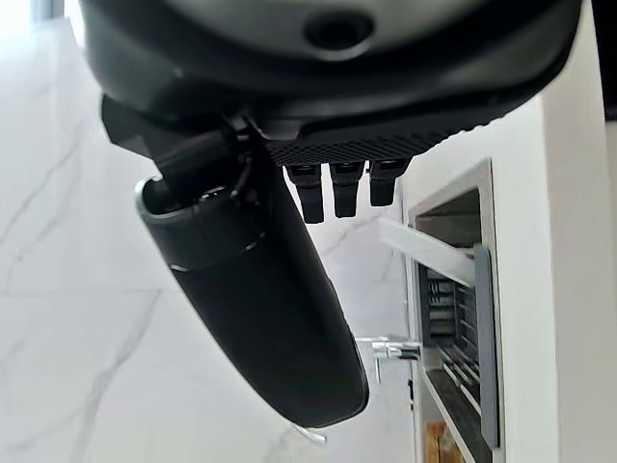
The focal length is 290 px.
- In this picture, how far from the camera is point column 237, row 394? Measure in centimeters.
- About 67.4 centimeters
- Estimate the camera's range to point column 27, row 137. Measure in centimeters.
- About 74.9 centimeters
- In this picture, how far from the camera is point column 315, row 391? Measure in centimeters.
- About 7.0 centimeters
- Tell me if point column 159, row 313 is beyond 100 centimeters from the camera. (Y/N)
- N
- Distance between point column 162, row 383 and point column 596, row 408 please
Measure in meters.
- About 0.784 meters
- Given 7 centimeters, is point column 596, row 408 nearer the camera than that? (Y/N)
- N
